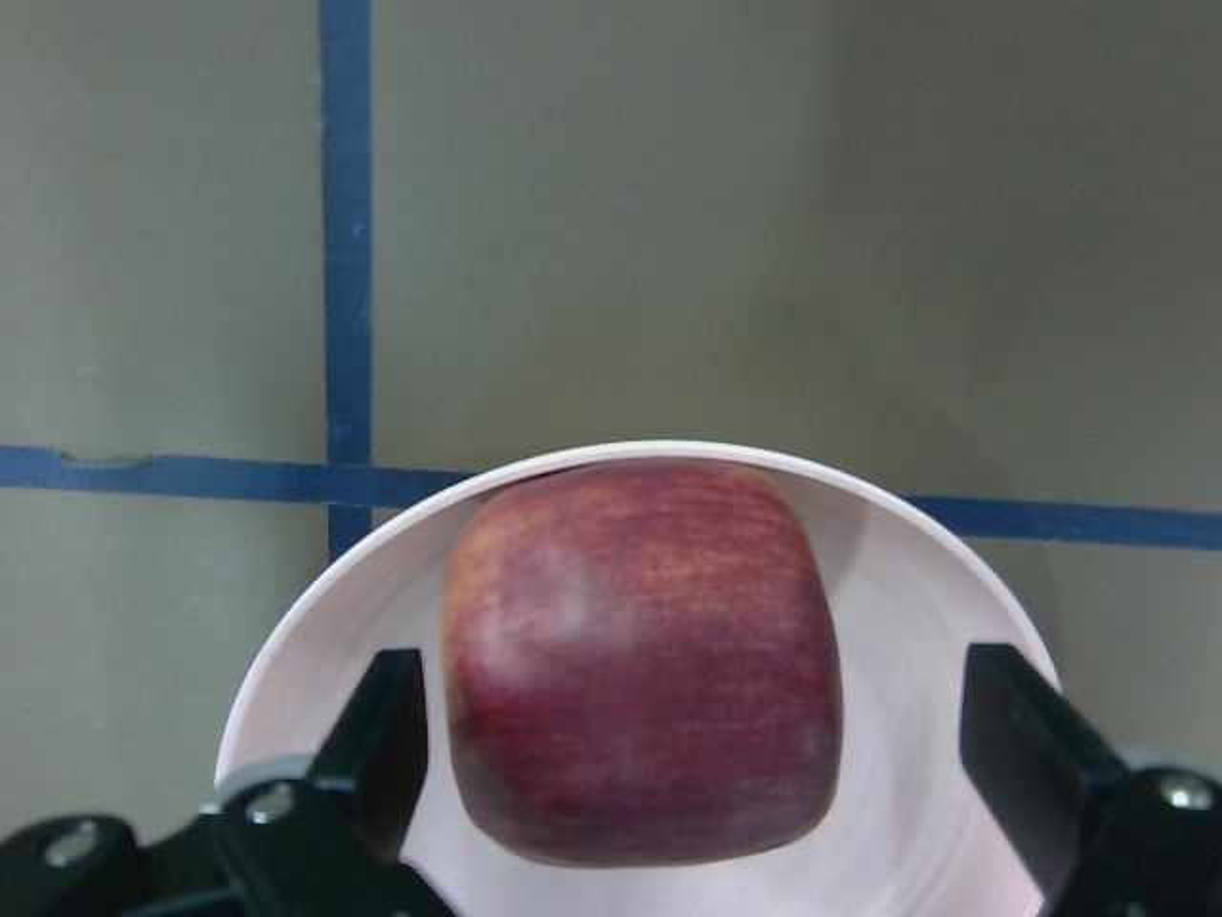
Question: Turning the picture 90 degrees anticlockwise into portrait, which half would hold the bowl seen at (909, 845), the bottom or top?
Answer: top

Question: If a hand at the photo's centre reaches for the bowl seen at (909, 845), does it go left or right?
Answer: right

